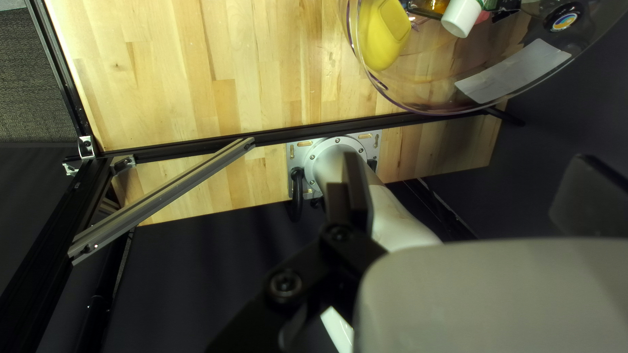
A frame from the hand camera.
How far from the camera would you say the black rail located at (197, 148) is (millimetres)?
572 mm
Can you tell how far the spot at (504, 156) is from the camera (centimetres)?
74.8 cm
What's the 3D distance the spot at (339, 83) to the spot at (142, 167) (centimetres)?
35.9 cm
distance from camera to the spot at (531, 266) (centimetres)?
7.2 cm
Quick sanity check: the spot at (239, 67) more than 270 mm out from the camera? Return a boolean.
true
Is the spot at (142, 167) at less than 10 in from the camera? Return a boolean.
false
